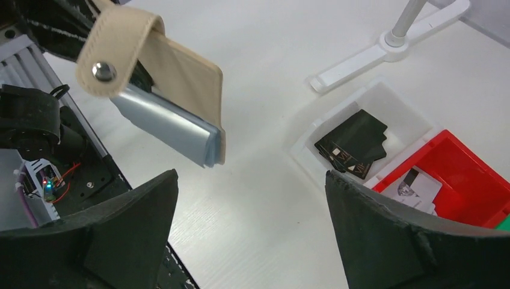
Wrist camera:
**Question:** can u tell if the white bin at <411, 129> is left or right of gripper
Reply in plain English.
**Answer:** To line up with the white bin at <411, 129>, the gripper must shift right.

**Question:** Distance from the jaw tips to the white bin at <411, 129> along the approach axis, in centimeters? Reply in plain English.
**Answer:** The along-axis distance from the fingertips to the white bin at <411, 129> works out to 19.2 centimeters.

